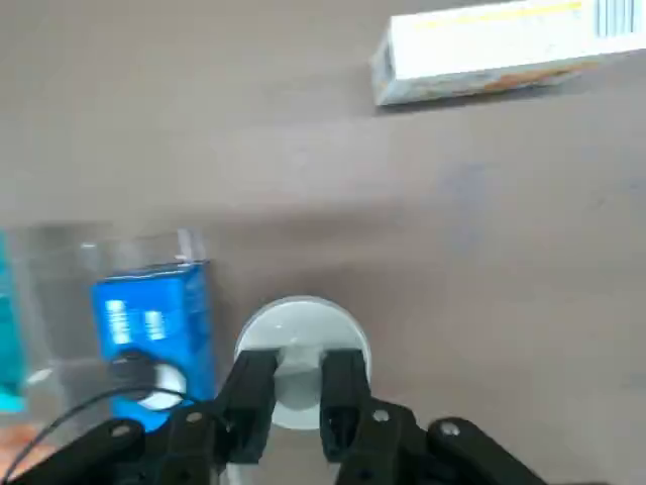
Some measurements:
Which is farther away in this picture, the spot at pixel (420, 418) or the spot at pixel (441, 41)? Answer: The spot at pixel (420, 418) is further away.
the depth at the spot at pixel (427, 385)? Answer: That's 37.2 centimetres.
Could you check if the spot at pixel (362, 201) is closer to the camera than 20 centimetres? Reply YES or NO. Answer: NO.
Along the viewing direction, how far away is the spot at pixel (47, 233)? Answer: I'd estimate 34.0 centimetres.
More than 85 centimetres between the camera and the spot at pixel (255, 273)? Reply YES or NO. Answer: NO.
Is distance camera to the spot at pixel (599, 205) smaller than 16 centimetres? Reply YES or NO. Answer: NO.
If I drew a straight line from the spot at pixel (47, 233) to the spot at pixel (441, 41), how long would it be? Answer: 35.0 centimetres or so.
